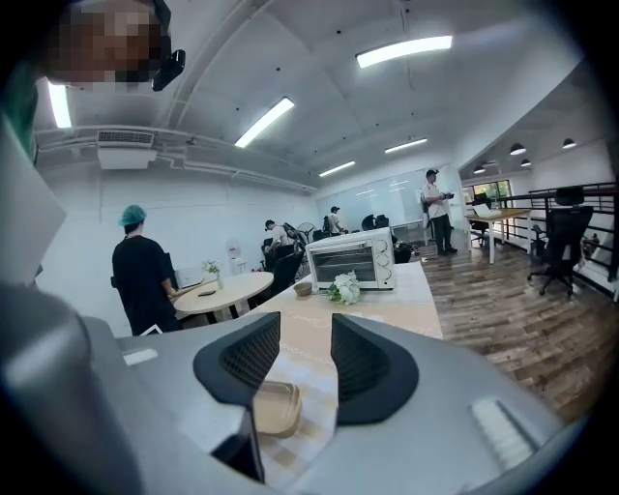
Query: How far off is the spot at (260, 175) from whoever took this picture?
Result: It's 3364 millimetres away.
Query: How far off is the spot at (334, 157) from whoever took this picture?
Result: It's 4789 millimetres away.
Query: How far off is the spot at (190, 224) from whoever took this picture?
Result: It's 2478 millimetres away.
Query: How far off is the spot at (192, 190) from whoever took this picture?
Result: It's 2561 millimetres away.
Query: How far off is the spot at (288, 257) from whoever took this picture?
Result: It's 1506 millimetres away.
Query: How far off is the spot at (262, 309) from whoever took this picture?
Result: It's 687 millimetres away.
